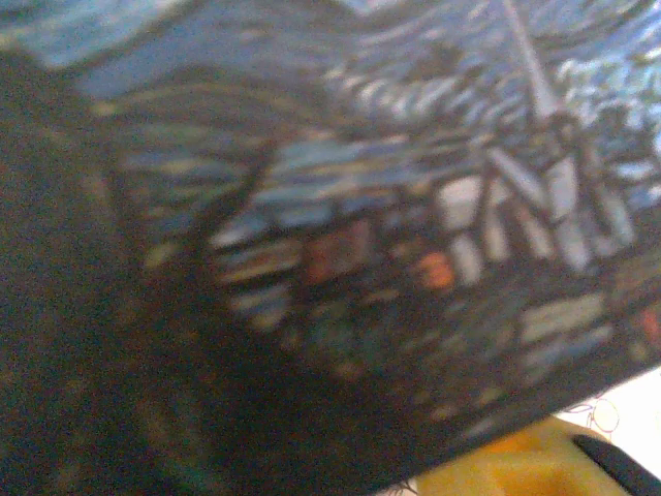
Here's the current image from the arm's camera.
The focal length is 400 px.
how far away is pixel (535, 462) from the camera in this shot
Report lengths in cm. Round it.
6
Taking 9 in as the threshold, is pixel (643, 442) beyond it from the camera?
No
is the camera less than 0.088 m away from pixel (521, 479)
Yes
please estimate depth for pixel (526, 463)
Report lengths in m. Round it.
0.06
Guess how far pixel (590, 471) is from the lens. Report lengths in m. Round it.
0.05
